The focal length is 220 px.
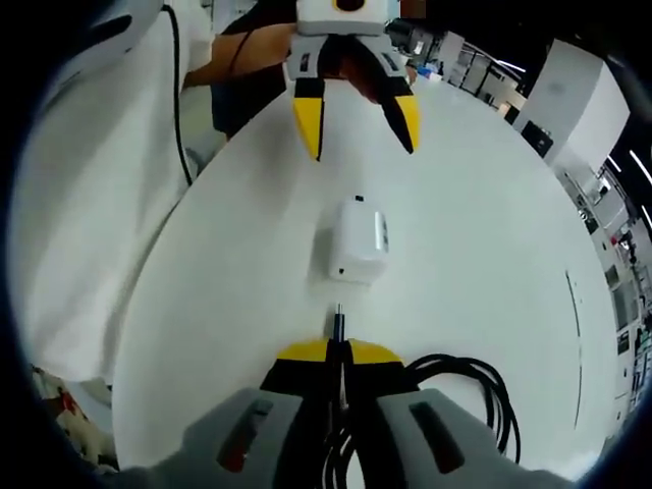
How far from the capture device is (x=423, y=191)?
0.757 feet

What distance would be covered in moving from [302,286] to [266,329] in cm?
3.9

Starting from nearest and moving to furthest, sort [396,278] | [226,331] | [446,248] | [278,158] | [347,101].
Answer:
[226,331] < [396,278] < [446,248] < [278,158] < [347,101]

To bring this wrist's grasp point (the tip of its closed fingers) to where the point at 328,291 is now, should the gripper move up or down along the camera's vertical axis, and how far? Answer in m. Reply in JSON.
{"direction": "up", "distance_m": 0.025}

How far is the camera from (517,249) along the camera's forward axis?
0.705ft

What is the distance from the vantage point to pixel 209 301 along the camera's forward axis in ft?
0.42

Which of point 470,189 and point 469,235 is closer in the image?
point 469,235

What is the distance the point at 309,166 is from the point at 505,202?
31.3 centimetres

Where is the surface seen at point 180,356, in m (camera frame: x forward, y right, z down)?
(0.101, -0.106, 0.073)

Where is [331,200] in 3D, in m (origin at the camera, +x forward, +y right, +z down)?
(0.196, -0.007, -0.044)

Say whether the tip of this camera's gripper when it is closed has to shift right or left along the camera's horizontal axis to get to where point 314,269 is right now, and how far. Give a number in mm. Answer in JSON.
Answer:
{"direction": "left", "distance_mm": 29}

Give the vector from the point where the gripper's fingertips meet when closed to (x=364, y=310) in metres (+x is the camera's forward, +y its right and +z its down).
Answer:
(0.017, 0.006, -0.012)

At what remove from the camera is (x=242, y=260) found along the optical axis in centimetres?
14.9

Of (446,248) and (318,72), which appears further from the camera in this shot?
(446,248)

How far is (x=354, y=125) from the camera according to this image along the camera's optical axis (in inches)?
11.60

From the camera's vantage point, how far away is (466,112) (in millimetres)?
592

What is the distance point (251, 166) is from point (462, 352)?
26.6 cm

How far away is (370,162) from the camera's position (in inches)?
9.54

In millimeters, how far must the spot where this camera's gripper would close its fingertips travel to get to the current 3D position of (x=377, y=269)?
44

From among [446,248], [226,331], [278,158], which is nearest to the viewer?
[226,331]

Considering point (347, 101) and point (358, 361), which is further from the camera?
point (347, 101)

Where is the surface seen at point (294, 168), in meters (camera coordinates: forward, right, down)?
(0.214, -0.047, -0.084)

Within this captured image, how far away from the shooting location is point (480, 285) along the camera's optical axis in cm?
17.2

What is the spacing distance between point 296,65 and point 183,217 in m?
0.17

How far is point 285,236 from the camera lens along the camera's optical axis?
0.545 feet

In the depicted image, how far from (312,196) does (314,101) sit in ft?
0.29

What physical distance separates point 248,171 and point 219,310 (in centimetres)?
14.5
